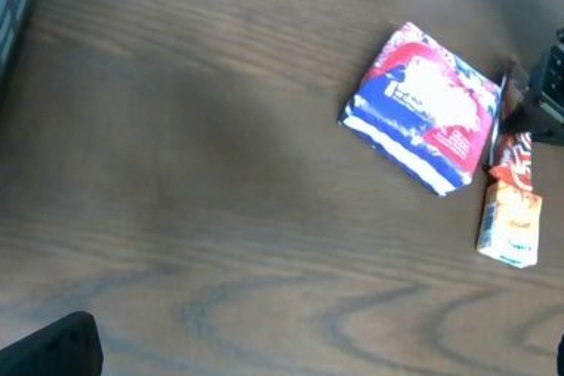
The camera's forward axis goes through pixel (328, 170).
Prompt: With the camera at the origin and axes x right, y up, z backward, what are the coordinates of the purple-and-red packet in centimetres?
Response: 9.1, 6.3, -46.4

